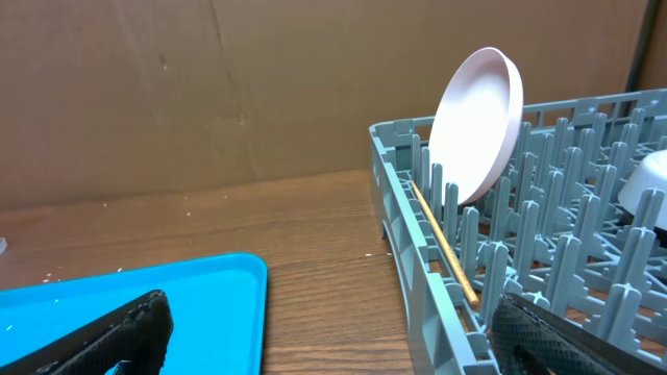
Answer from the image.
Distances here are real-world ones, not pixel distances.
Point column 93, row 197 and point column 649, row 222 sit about 82.0 cm from each other.
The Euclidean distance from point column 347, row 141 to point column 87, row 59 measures 44.7 cm.
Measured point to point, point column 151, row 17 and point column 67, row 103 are 21.9 cm apart.
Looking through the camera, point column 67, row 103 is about 57.3 cm away.
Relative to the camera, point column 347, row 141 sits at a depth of 61.1 cm.
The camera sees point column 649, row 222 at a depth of 28.3 cm.
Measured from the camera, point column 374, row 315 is 32.1 cm away.
